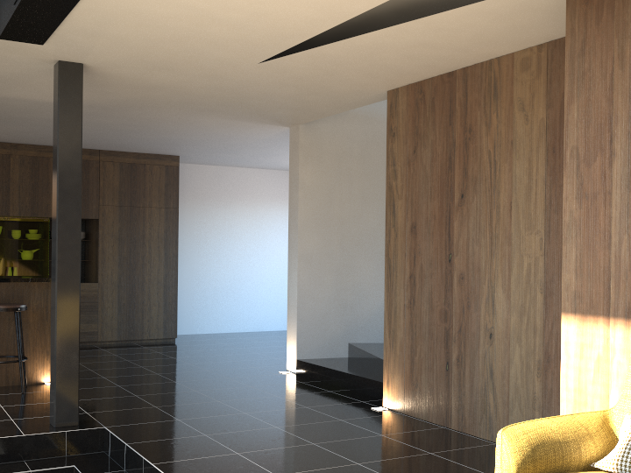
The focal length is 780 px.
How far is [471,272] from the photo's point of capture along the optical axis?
18.5 ft

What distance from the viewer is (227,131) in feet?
29.5

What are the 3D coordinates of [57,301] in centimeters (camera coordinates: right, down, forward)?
(-189, 48, 569)

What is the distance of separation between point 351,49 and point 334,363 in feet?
12.5

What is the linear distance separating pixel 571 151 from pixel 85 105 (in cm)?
513

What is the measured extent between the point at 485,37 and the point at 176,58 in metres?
2.18

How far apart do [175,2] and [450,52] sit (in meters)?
1.97

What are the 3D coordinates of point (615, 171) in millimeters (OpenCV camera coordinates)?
(1379, -300, 3573)

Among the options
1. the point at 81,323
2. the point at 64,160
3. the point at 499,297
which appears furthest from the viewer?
the point at 81,323

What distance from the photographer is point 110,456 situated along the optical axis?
5.54 m

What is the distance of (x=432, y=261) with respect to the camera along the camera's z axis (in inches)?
238

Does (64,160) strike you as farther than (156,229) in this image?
No

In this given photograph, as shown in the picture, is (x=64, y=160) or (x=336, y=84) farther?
(x=336, y=84)

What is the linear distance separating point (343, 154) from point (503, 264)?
11.8ft

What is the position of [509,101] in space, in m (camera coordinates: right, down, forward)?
(1.33, -0.93, 5.34)

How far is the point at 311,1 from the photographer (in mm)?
4318

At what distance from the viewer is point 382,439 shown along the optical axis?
544 cm

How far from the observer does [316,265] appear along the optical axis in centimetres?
849

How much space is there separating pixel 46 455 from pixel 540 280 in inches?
143

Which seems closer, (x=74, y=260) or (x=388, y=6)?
(x=388, y=6)

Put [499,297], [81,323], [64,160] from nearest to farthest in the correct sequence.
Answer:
[499,297], [64,160], [81,323]

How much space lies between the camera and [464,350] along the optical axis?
18.6 feet

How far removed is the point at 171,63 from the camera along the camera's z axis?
578 cm
